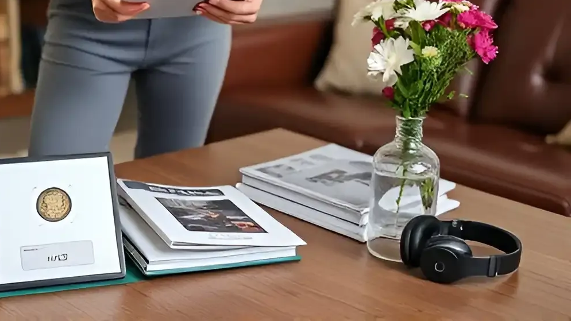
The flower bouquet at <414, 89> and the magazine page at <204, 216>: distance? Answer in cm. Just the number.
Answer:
35
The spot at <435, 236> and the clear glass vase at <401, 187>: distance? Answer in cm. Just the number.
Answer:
8
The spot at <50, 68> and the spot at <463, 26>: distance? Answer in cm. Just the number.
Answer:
71
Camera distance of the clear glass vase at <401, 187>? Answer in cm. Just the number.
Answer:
196
